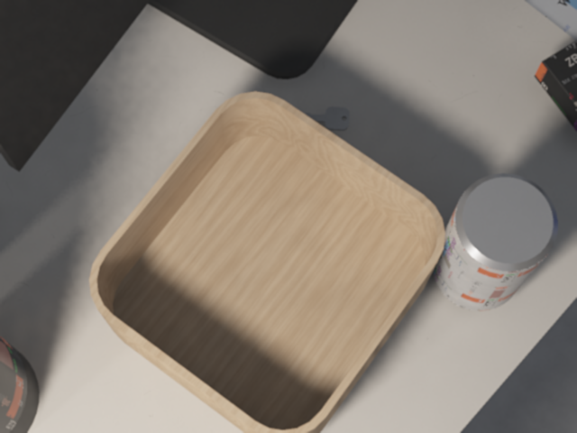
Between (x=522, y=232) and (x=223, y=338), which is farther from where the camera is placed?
(x=223, y=338)

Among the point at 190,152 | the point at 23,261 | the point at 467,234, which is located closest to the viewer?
the point at 467,234

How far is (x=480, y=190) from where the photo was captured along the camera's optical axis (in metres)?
0.71

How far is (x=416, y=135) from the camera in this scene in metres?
0.86

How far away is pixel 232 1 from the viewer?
2.888 feet

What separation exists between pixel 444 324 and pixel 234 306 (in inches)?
6.05

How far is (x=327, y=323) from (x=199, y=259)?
4.18 inches

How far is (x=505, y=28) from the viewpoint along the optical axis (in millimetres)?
885

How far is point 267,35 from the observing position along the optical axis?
2.858ft

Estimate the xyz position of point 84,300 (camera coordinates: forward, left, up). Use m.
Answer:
(0.817, 0.150, -0.062)

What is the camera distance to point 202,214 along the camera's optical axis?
2.737 feet

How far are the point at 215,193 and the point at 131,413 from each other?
0.572 ft

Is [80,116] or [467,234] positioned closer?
[467,234]

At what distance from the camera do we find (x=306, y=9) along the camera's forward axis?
2.881 ft

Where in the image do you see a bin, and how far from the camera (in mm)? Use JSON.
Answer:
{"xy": [268, 266], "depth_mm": 822}

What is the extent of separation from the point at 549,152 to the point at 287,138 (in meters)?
0.20

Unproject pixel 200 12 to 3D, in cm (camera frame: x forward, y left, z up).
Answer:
(87.7, 7.0, 16.2)

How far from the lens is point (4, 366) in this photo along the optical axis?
699mm
